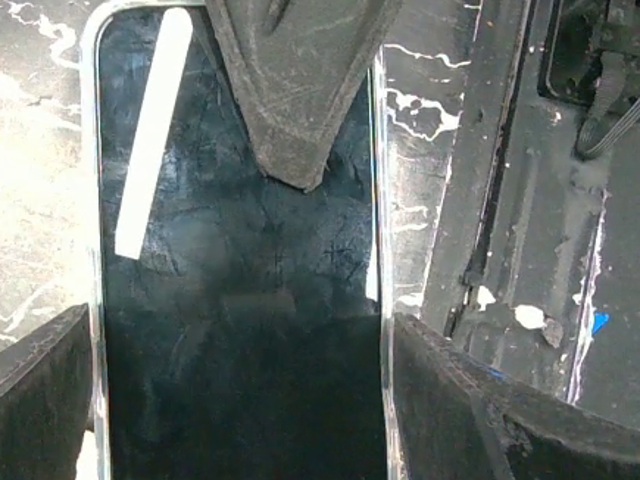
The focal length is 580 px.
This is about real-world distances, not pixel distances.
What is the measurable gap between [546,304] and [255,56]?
0.275 meters

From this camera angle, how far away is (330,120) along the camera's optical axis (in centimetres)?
13.1

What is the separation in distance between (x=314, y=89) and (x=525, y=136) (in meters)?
0.261

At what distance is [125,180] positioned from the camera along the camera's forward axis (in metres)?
0.138

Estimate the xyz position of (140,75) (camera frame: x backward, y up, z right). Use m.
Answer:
(-0.138, 0.040, -0.044)

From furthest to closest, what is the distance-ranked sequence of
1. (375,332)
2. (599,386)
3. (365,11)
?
(599,386)
(375,332)
(365,11)

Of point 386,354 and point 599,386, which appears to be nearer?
point 386,354

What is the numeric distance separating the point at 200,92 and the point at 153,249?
4.0 cm

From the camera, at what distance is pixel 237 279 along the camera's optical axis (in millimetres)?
141

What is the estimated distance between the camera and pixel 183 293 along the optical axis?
0.455 feet

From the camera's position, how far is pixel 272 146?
13.2cm

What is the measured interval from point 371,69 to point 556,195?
249 mm

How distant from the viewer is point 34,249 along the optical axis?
0.291 meters

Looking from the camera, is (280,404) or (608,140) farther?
(608,140)

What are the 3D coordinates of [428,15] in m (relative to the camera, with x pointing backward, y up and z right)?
(-0.351, 0.132, 0.063)

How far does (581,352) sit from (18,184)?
329mm

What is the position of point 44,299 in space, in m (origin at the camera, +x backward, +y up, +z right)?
(-0.289, -0.031, -0.145)

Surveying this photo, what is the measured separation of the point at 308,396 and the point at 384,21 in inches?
3.48

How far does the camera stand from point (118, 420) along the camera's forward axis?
0.447 ft

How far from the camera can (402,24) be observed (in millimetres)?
347

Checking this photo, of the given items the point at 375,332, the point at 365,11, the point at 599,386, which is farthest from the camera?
the point at 599,386

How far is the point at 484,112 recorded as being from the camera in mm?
353
